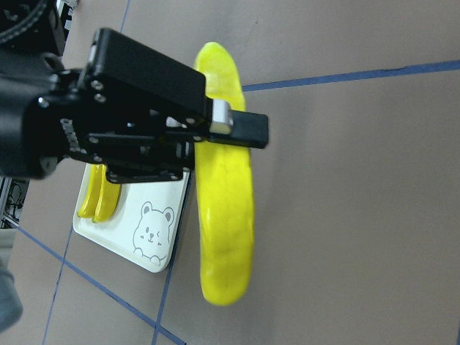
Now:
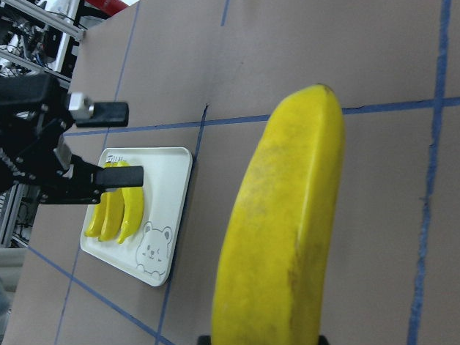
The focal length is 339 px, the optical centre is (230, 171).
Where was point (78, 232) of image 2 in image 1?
[71, 213]
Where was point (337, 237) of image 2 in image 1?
[372, 221]
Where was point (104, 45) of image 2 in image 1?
[100, 11]
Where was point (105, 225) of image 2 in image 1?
[99, 205]
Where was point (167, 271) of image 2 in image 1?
[168, 256]
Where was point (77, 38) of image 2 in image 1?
[71, 4]
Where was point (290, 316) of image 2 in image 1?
moved
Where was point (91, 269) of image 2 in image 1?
[84, 253]
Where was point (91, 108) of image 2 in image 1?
moved
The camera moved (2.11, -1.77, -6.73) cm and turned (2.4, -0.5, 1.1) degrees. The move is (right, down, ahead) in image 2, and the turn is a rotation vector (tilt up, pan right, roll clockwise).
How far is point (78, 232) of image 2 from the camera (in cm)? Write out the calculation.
Match in image 1: (71, 213)
Lens distortion: small
Corrected for the turn = (71, 213) rotated by (-2.4, 0.5, -1.1) degrees = (75, 230)
Disparity in x = 75 − 78 = -3 px, too small to triangulate
Depth by eye ≈ 91.6 cm
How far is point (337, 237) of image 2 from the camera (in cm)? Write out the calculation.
Match in image 1: (372, 221)
Lens distortion: small
Corrected for the turn = (372, 221) rotated by (-2.4, 0.5, -1.1) degrees = (378, 233)
Disparity in x = 378 − 337 = 41 px
Pixels from centre = 378 − 230 = 148 px
Depth = (focal length × move right − pixels from centre × move ahead) ÷ disparity = (339 × 2.11 − 148 × (-6.73)) ÷ 41 = (715.29 − (-996.04)) ÷ 41 = 1711.33 ÷ 41 = 41.7 cm
